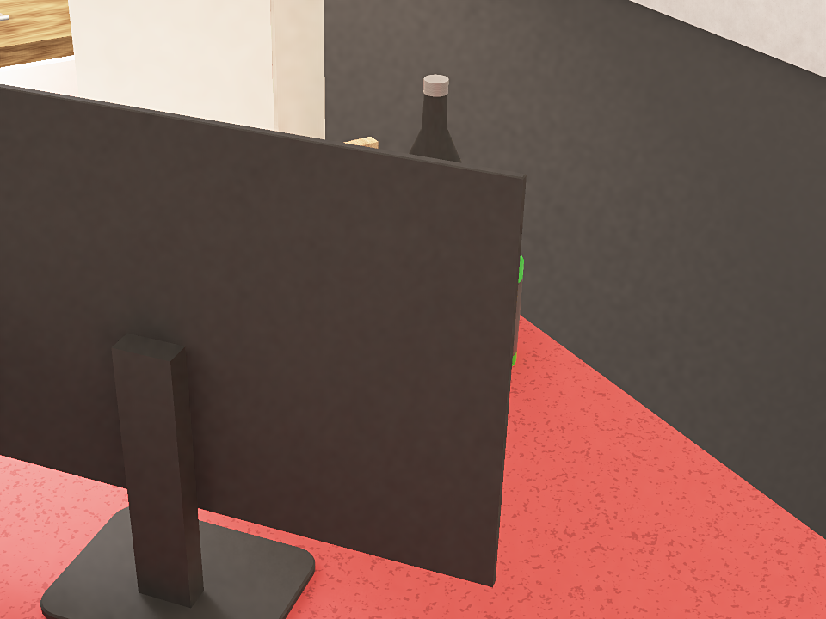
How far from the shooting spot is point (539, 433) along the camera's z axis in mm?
1453

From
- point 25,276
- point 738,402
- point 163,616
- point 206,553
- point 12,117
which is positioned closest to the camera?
point 12,117

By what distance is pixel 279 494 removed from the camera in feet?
3.663

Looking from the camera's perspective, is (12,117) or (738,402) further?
(738,402)

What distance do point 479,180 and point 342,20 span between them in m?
4.406

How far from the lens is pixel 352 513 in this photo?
1.097 m

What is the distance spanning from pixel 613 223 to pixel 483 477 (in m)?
2.710

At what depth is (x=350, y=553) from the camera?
1273mm

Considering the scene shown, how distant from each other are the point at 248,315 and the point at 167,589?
0.310 m

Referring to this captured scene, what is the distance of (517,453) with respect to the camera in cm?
142.0

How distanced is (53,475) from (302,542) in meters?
0.288

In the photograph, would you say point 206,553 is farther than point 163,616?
Yes

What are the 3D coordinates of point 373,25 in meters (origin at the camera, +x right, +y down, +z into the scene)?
(-0.155, -1.126, 5.119)

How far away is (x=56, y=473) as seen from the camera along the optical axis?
4.495 ft

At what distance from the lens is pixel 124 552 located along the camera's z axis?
1.251 meters

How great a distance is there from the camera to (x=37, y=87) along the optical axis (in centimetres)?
202.9

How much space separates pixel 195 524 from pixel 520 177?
1.558 ft

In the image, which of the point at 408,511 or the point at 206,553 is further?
the point at 206,553

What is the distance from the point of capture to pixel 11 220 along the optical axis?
1.074 metres

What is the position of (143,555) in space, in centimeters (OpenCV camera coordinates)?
(-24.5, 22.4, 117.6)

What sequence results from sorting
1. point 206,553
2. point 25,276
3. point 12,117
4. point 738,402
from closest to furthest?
point 12,117 < point 25,276 < point 206,553 < point 738,402

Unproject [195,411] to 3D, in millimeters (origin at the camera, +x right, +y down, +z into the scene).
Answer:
(-186, 87, 1104)

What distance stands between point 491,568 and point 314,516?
0.160 m
